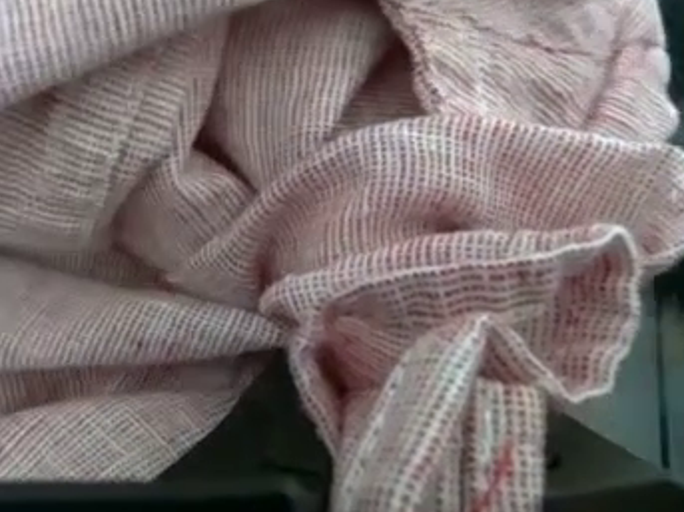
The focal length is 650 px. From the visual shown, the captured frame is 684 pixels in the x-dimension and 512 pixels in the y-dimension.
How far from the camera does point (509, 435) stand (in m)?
0.068

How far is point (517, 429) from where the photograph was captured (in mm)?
69

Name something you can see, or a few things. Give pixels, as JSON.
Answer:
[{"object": "pink garment", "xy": [433, 425]}]

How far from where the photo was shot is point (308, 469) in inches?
2.37

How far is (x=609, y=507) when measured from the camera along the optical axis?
0.047 m
